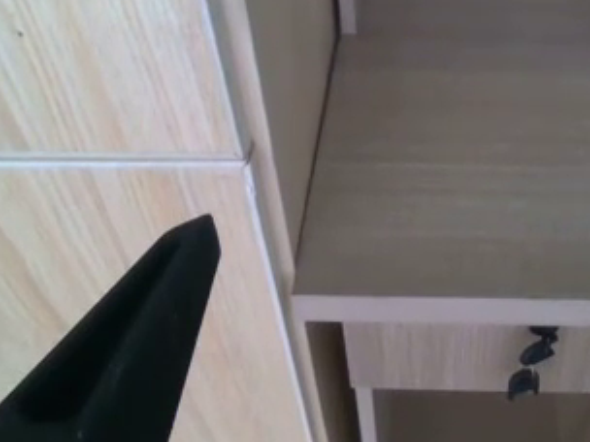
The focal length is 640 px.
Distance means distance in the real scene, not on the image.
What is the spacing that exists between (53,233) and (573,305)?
1.106ft

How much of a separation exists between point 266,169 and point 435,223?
148 mm

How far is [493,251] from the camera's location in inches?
17.22

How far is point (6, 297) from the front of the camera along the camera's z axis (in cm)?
49.4

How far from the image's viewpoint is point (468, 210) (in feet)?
1.53

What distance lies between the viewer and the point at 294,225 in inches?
17.30

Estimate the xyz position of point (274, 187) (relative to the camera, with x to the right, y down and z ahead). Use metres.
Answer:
(-0.011, -0.019, 0.391)

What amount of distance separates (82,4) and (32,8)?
24 mm

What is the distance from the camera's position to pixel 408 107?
22.05 inches

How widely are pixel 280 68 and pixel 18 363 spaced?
1.152 feet

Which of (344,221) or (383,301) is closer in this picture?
(383,301)

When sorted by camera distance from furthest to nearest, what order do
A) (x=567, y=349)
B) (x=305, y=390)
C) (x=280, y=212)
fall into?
(x=305, y=390), (x=567, y=349), (x=280, y=212)

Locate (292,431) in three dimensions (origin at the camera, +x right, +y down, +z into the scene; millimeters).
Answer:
(-3, 195, 588)

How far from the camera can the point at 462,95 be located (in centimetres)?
56.5

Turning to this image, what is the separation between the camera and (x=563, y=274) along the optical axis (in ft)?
1.36

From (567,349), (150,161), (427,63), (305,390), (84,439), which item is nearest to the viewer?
(84,439)

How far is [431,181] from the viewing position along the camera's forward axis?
49.3 centimetres

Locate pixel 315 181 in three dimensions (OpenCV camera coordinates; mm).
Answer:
(17, -30, 508)

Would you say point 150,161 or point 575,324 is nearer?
point 150,161

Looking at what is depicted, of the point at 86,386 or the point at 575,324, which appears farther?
the point at 575,324

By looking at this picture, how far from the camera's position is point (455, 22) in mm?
650

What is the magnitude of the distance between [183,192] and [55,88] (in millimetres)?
83

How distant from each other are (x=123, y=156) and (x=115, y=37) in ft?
0.24
